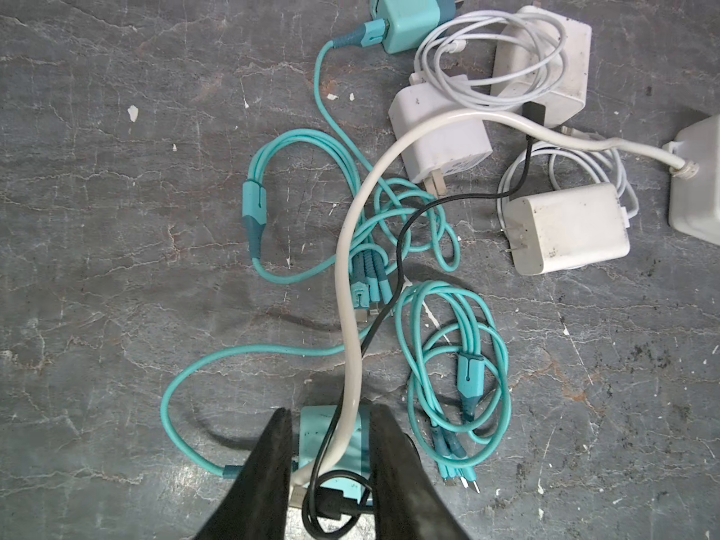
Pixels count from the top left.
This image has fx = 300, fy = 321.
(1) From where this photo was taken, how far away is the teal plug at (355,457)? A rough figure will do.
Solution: around 158 millimetres
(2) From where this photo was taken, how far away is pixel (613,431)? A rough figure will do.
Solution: around 221 millimetres
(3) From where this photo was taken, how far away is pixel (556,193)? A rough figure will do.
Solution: around 200 millimetres
